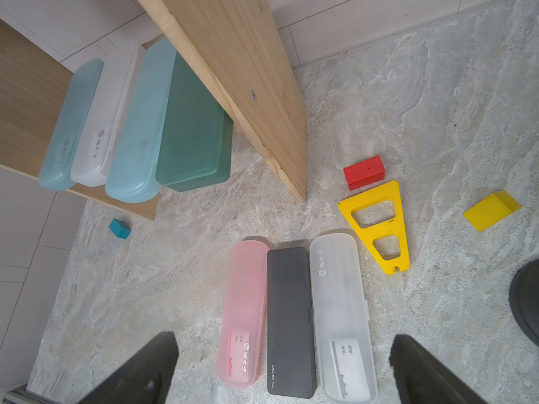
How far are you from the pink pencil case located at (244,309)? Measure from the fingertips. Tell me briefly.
Close to 32.2cm.
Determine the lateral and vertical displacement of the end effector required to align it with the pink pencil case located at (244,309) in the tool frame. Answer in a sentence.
The alignment correction needed for the pink pencil case located at (244,309) in the gripper frame is 6.9cm to the left and 22.4cm down.
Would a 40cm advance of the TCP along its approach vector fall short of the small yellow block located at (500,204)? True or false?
false
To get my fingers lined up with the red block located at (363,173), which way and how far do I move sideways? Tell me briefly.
12.7cm to the right.
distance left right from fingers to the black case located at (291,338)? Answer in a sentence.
It's 1.1cm to the right.
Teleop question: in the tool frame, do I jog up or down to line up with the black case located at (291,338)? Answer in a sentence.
To aim directly at the black case located at (291,338), the end effector must shift, in its own frame, down.
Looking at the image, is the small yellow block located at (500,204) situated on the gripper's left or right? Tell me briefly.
Right!
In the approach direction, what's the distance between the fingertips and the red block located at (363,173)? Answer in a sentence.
I'd say 29.2cm.
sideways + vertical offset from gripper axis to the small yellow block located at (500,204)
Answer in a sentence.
The gripper should go 27.2cm to the right and 2.8cm down.
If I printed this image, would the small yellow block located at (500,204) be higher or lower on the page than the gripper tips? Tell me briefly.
The small yellow block located at (500,204) is higher in the image.
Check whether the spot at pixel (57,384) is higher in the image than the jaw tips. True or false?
False.
